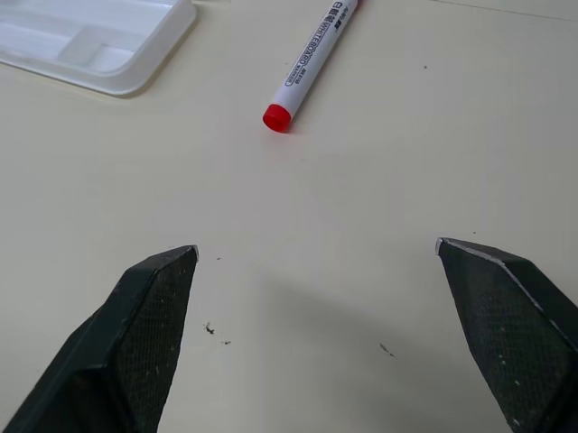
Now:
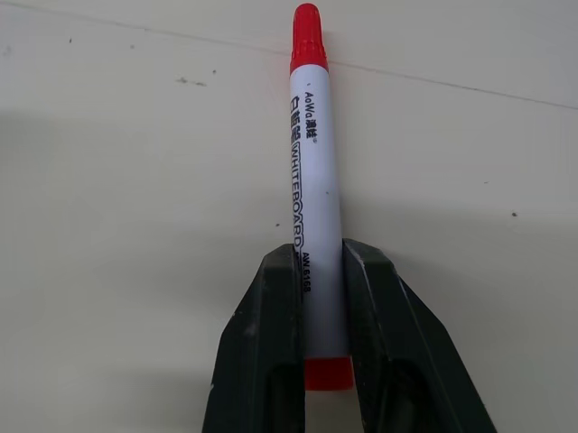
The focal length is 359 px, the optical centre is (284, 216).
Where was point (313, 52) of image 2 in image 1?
out of view
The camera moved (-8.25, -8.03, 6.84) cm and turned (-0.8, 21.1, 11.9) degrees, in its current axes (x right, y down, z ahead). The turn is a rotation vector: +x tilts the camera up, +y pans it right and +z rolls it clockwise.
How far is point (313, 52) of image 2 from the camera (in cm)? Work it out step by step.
Match in image 1: out of view, so can't triangulate
Depth ≈ 11.3 cm
